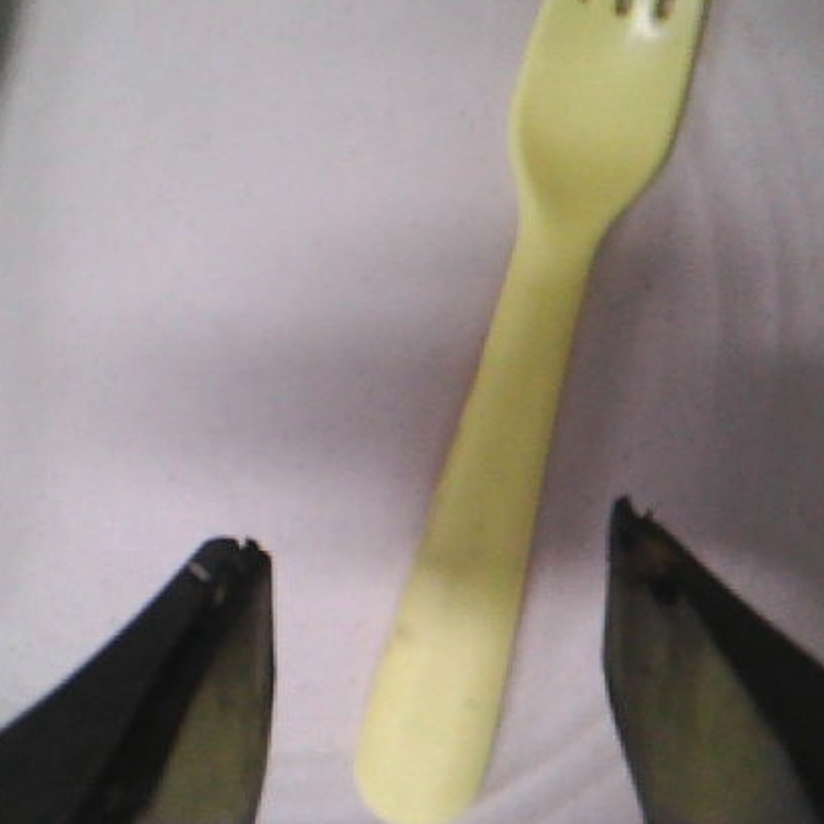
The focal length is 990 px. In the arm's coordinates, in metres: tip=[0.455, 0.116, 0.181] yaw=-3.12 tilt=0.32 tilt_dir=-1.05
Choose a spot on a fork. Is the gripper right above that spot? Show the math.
Fork: pixel (605, 75)
Spot straight below the gripper: (480, 506)
Gap right in the image ≈ 0.020 m
Gap up in the image ≈ 0.069 m
Image right, in the arm's axes = (cos(yaw), sin(yaw)) = (cos(-3.12), sin(-3.12)) = (-1.000, -0.022)
Image up, in the arm's axes = (-sin(yaw), cos(yaw)) = (0.022, -1.000)
Move = gap right × image right + gap up × image up = 0.020 × (-1.000, -0.022) + 0.069 × (0.022, -1.000) = (-0.018, -0.069) m
Goal = tip + move = (0.455, 0.116) + (-0.018, -0.069) = (0.437, 0.047) m
Length of the move = √((-0.018)² + (-0.069)²) = 0.071 m
Lined up (within 0.02 m)? 0.071 ≥ 0.02, so no
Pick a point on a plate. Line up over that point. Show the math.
Plate: pixel (212, 248)
Spot straight below the gripper: (480, 506)
Gap right in the image ≈ -0.046 m
Gap up in the image ≈ 0.044 m
Image right, in the arm's axes = (cos(yaw), sin(yaw)) = (cos(-3.12), sin(-3.12)) = (-1.000, -0.022)
Image up, in the arm's axes = (-sin(yaw), cos(yaw)) = (0.022, -1.000)
Move = gap right × image right + gap up × image up = -0.046 × (-1.000, -0.022) + 0.044 × (0.022, -1.000) = (0.047, -0.043) m
Goal = tip + move = (0.455, 0.116) + (0.047, -0.043) = (0.502, 0.073) m
Length of the move = √(0.047² + (-0.043)²) = 0.064 m
Lined up before moving (within 0.02 m)? 0.064 ≥ 0.02, so no
